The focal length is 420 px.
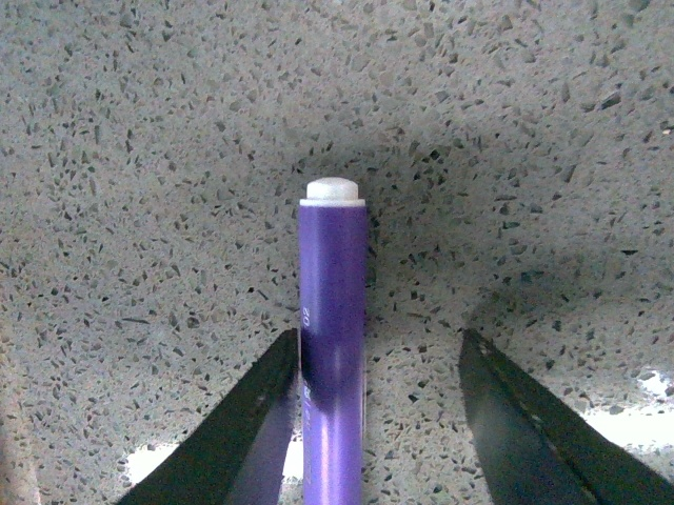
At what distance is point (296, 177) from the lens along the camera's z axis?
0.103 m

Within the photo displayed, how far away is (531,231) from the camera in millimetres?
96

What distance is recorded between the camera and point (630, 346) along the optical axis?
0.315ft

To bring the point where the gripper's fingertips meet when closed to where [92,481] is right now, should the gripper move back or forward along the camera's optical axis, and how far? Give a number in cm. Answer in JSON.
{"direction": "forward", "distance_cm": 2.5}

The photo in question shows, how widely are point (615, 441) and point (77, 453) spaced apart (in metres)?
0.148

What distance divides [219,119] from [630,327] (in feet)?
0.358

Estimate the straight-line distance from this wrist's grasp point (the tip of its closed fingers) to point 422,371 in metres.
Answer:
0.015

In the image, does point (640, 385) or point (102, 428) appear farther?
point (102, 428)

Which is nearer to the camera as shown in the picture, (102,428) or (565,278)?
(565,278)

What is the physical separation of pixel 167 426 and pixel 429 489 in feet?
0.243

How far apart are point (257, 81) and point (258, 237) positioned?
3.8 centimetres

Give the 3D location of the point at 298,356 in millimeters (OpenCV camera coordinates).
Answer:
(-9, 23, 101)

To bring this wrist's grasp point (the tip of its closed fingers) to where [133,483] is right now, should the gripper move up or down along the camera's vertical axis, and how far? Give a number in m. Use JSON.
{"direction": "down", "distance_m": 0.046}

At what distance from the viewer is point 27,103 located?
11.3cm

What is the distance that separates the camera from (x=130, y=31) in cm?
10.5

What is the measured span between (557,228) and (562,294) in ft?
0.050

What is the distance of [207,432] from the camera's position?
2.61 inches

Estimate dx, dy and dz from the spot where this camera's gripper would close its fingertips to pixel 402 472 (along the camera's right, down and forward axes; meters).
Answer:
(0.008, 0.035, 0.008)

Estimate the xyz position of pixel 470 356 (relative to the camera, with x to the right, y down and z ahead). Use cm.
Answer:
(3.0, 2.2, 9.5)

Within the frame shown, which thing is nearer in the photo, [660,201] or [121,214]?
[660,201]

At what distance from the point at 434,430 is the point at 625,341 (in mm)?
49

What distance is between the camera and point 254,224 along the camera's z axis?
0.349 feet

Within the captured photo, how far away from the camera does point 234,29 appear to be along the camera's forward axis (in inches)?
3.96

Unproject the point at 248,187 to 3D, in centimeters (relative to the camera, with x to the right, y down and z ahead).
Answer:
(-2.2, -1.8, 10.5)

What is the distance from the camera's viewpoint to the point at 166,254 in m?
0.112
